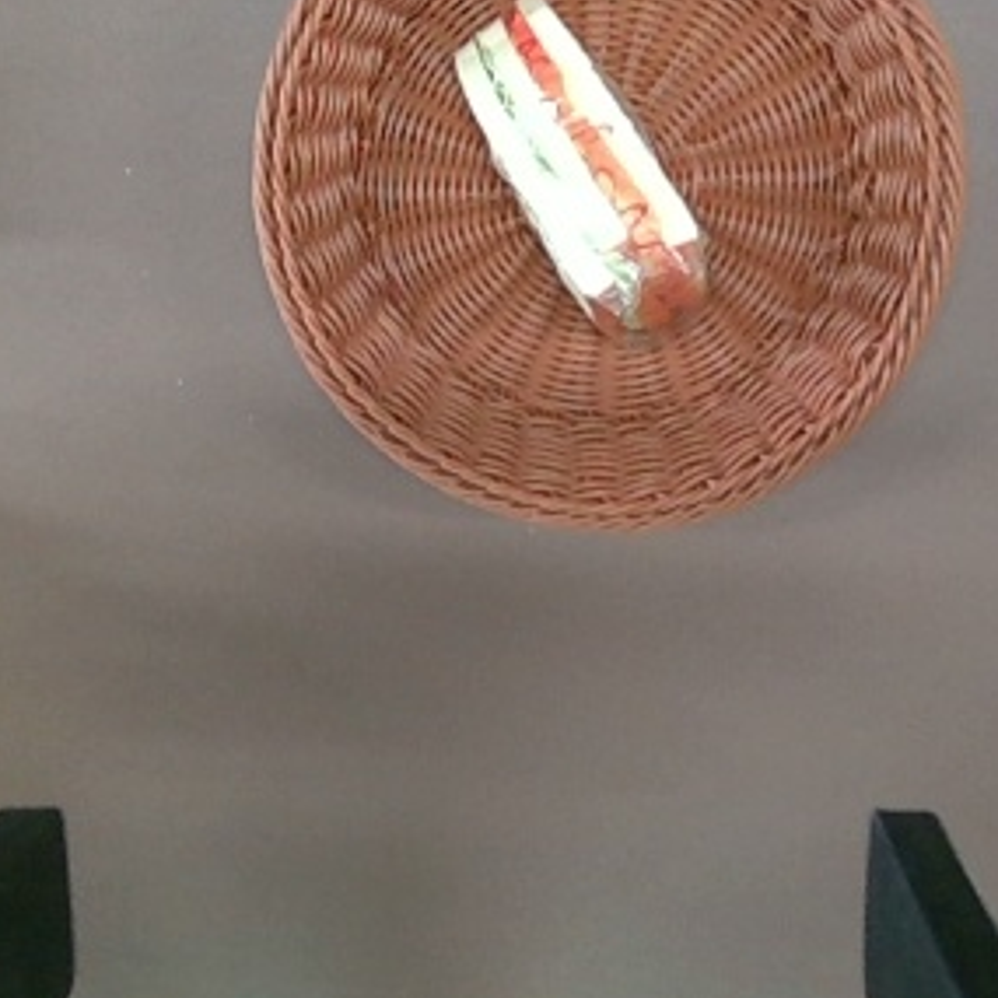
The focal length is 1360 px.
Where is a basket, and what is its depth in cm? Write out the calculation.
Position in the image: (737, 1)
Edges: (257, 169), (964, 169)
Size in the image = 964 - 257 = 707 px
Real size ≈ 28.9 cm
Depth = focal length * real size / size in the image = 1360 * 28.9 / 707 = 55.6 cm
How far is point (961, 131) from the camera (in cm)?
54.9
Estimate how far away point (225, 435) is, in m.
0.644
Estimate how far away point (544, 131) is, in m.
0.555
